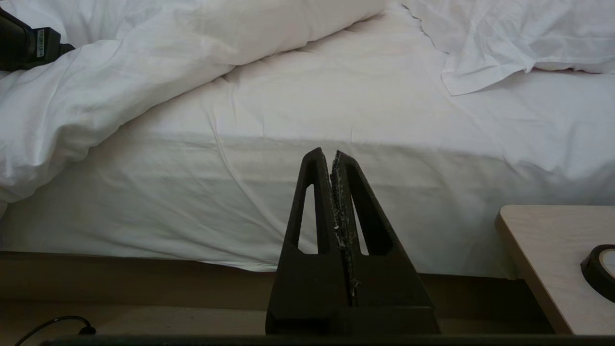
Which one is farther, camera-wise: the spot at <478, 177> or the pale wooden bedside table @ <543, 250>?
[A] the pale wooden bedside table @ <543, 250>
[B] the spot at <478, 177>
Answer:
B
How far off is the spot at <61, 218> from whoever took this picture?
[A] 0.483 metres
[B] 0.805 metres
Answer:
A
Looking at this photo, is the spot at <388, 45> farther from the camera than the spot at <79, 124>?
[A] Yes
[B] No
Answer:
A
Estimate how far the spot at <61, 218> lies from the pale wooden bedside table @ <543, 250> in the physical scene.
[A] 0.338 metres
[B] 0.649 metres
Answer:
B
